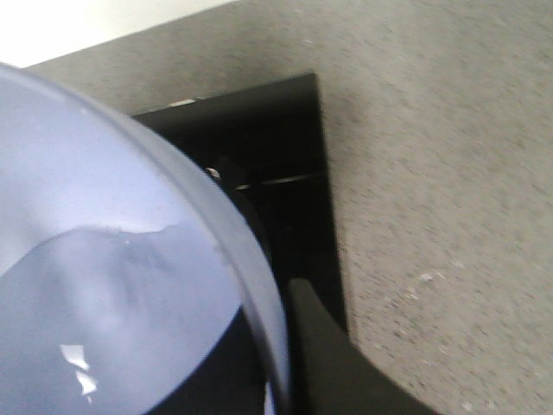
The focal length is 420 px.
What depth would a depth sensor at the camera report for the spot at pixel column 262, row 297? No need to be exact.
10 centimetres.

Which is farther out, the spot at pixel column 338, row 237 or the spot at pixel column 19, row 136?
The spot at pixel column 338, row 237.

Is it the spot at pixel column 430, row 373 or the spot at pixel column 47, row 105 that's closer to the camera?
The spot at pixel column 47, row 105.

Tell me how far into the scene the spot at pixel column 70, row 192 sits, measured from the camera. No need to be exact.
16 centimetres.

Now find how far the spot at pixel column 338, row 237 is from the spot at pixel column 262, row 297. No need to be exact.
27 centimetres.

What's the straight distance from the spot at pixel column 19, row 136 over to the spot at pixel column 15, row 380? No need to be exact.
9 centimetres.

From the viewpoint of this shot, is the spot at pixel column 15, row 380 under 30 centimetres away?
Yes.

